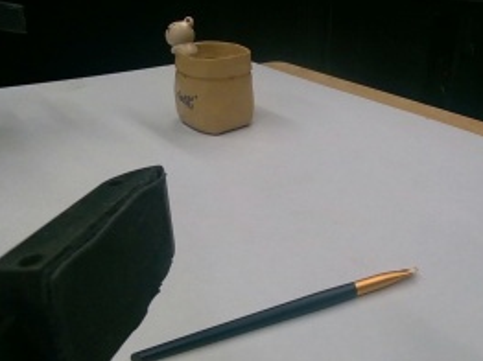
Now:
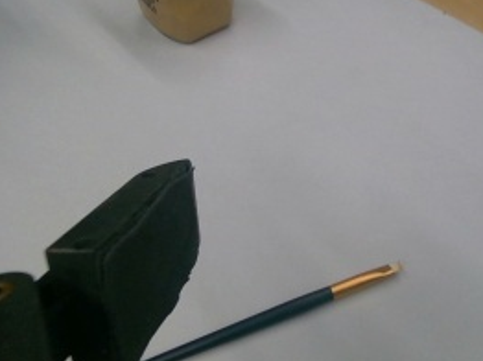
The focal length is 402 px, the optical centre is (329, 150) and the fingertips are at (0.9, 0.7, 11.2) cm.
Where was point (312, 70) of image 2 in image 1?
[323, 151]
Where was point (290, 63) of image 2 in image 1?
[304, 147]
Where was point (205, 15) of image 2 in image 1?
[233, 111]
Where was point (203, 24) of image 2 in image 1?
[231, 119]
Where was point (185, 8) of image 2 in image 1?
[218, 103]
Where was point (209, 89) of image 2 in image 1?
[233, 161]
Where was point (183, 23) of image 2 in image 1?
[215, 116]
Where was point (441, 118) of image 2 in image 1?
[441, 178]
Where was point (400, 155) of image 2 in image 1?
[407, 200]
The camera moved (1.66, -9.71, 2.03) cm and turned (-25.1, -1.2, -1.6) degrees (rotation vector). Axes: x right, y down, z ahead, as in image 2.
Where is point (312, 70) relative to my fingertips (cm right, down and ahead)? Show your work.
Match in image 1: (323, 151)
Lens distortion: small
Without the rotation = (323, 151) rotated by (25.1, 1.2, 1.6) degrees = (334, -37)
Shift in y = -37 − 70 = -107 px
Pixels from centre = -37 − 150 = -187 px
Depth = (focal length × move down − pixels from centre × move ahead) ÷ shift = (402 × (-9.71) − (-187) × 2.03) ÷ (-107) = (-3903.42 − (-379.61)) ÷ (-107) = -3523.81 ÷ (-107) = 32.9 cm
Right of the camera = (x − centre x) × depth ÷ focal length = (312 − 329) × 32.9 ÷ 402 = -1.4 cm
Down from the camera = (y − centre y) × depth ÷ focal length = (70 − 150) × 32.9 ÷ 402 = -6.5 cm
From the fingertips = (right, down, depth) − fingertips = (-1.4, -6.5, 32.9) − (0.9, 0.7, 11.2) = (-2.3, -7.2, 21.7) cm
Between the fingers? no
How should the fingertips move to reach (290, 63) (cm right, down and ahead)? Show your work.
Match in image 1: (304, 147)
Lens distortion: small
Without the rotation = (304, 147) rotated by (25.1, 1.2, 1.6) degrees = (313, -43)
Shift in y = -43 − 63 = -106 px
Pixels from centre = -43 − 150 = -193 px
Depth = (focal length × move down − pixels from centre × move ahead) ÷ shift = (402 × (-9.71) − (-193) × 2.03) ÷ (-106) = (-3903.42 − (-391.79)) ÷ (-106) = -3511.63 ÷ (-106) = 33.1 cm
Right of the camera = (x − centre x) × depth ÷ focal length = (290 − 329) × 33.1 ÷ 402 = -3.2 cm
Down from the camera = (y − centre y) × depth ÷ focal length = (63 − 150) × 33.1 ÷ 402 = -7.2 cm
From the fingertips = (right, down, depth) − fingertips = (-3.2, -7.2, 33.1) − (0.9, 0.7, 11.2) = (-4.1, -7.9, 21.9) cm
Between the fingers? no
